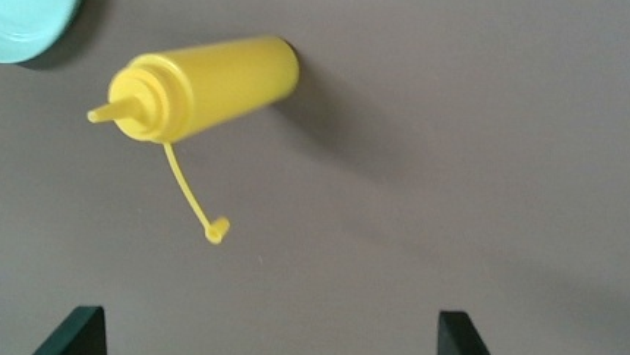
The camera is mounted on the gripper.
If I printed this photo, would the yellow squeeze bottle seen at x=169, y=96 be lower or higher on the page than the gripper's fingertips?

higher

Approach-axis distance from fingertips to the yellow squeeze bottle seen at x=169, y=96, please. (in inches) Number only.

4.8

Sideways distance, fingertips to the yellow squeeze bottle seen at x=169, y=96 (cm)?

5.9 to the left

